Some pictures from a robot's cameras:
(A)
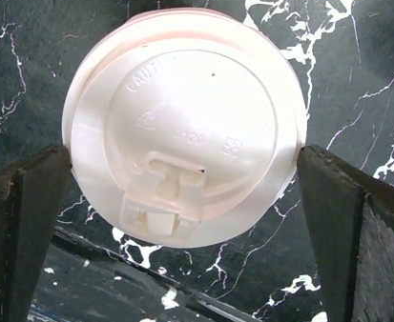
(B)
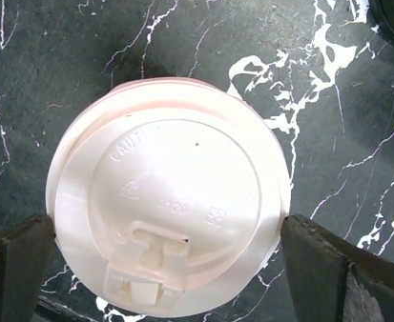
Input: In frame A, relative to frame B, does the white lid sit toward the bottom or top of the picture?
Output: top
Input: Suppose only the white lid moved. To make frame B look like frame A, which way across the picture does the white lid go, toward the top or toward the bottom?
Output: toward the top
